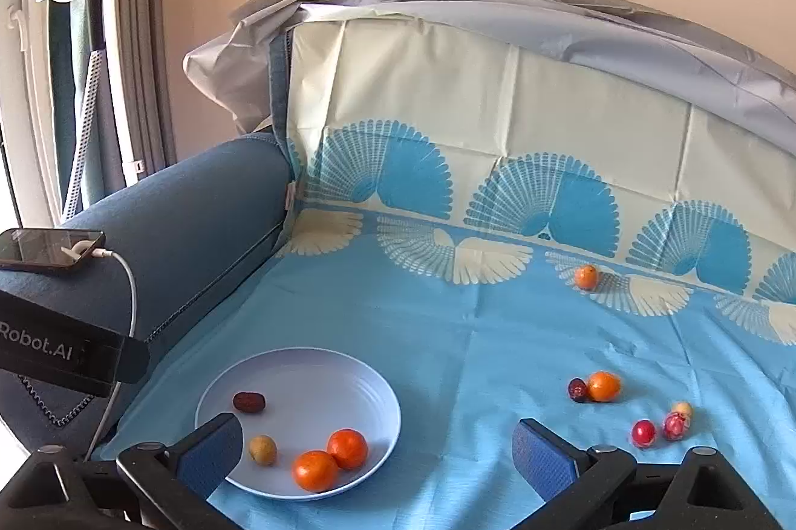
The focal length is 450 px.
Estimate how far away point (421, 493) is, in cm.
37.7
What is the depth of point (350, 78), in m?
0.718
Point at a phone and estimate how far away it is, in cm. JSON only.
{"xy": [17, 249], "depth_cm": 37.8}
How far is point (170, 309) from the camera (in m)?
0.512
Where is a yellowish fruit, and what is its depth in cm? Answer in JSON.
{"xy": [262, 448], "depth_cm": 38.9}
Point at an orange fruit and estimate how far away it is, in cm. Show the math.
Position in the image: (346, 445)
Endpoints: (335, 431), (362, 464)
Size in the image = sqrt((362 - 335)**2 + (464 - 431)**2) = 43 px
Actual size ~ 3.8 cm
Distance from the camera = focal length * actual size / size in the image = 450 * 3.8 / 43 = 39.8 cm
